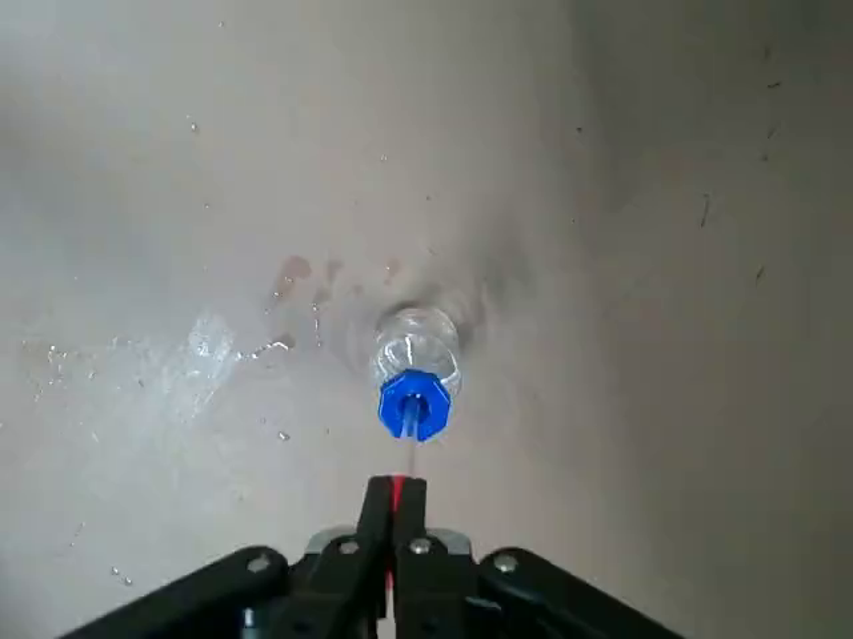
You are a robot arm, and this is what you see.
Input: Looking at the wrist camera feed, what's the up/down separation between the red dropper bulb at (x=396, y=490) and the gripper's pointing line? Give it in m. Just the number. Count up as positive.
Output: +0.011
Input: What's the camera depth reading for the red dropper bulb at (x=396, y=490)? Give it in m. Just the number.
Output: 0.138
